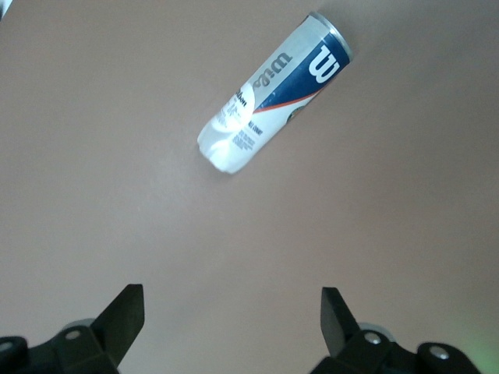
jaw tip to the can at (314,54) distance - 11.2 inches
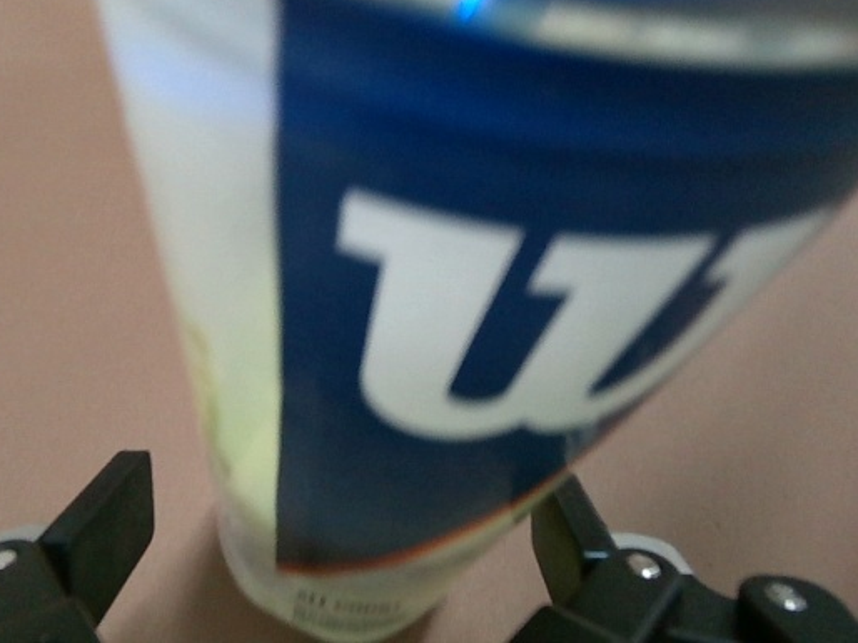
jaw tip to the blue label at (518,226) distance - 4.3 inches
